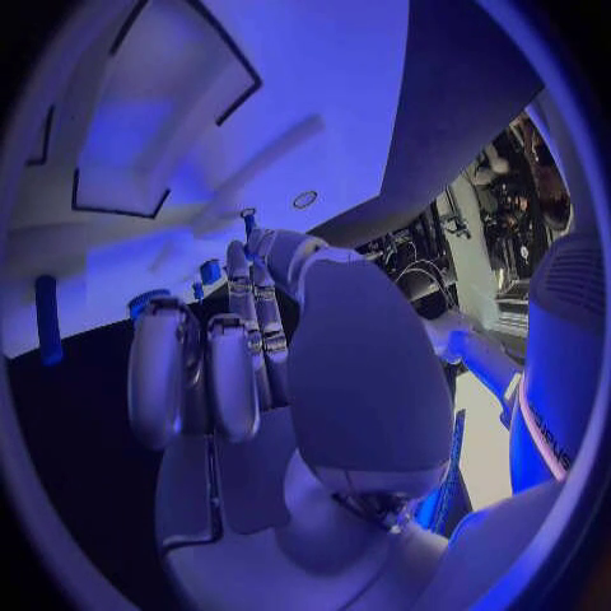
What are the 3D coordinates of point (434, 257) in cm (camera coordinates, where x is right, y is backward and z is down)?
(45.7, -47.3, -12.9)

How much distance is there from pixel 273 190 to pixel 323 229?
0.176m

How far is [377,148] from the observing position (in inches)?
4.39

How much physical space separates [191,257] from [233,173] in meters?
0.096

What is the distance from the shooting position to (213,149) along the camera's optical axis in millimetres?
64

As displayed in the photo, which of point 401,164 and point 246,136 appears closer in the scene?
point 246,136

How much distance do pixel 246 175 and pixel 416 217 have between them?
0.584m

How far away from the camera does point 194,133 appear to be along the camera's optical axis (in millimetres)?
44

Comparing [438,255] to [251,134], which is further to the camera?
[438,255]

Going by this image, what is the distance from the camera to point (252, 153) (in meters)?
0.079

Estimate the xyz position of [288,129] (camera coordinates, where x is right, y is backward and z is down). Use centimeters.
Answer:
(-0.7, -7.3, -7.5)

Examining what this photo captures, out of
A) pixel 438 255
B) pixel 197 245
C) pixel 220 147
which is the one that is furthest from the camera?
pixel 438 255

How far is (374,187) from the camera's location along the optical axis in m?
0.184

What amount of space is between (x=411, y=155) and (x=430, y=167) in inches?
2.75

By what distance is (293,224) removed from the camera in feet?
0.619

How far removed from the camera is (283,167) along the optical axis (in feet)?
0.313

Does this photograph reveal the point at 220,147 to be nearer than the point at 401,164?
Yes

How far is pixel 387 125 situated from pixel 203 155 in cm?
12.2

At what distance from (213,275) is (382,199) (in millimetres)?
258

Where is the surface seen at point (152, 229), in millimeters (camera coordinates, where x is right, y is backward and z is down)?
(-102, -85, -41)

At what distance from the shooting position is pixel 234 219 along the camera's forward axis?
12.4cm

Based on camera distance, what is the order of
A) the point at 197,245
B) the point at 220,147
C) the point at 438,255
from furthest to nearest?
1. the point at 438,255
2. the point at 197,245
3. the point at 220,147

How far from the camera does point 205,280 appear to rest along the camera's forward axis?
170 mm
